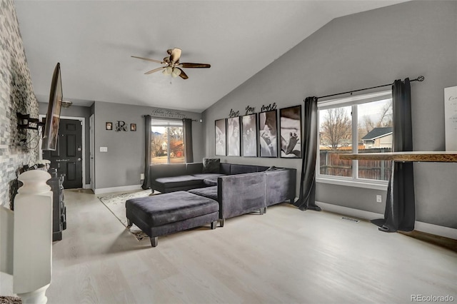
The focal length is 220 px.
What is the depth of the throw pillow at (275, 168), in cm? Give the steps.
Edges: (266, 169), (283, 168)
Physical size ≈ 34.0 cm
Size in the image = sqrt((283 - 266)^2 + (169 - 168)^2) = 17 px
Depth = focal length * physical size / size in the image = 220 * 34.0 / 17 = 440.0 cm
